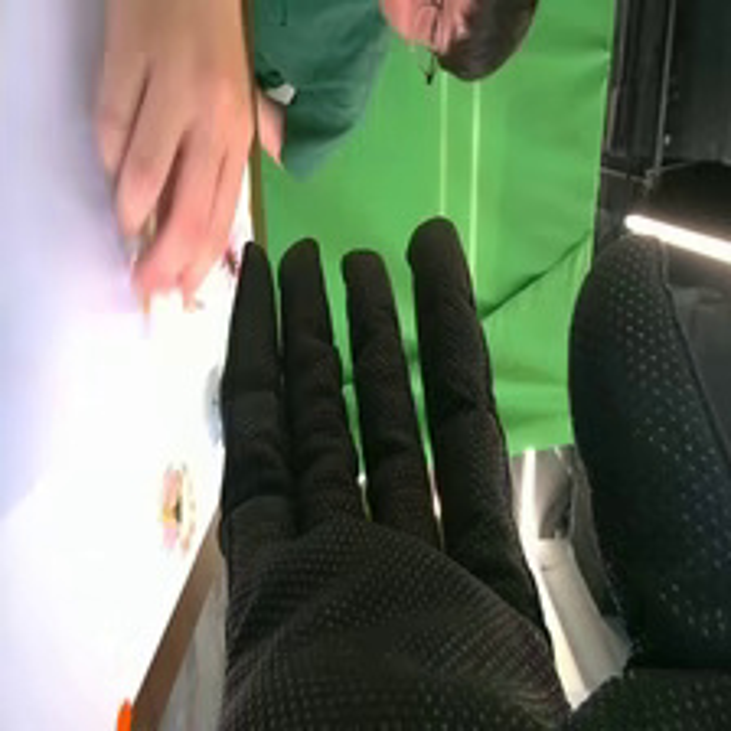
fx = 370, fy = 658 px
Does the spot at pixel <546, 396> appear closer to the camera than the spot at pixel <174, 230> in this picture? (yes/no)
No.

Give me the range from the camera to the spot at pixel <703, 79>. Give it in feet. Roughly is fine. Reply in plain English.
Estimated at 7ft.

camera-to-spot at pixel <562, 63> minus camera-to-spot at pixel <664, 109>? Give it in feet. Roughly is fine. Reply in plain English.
Depth difference is -3ft.

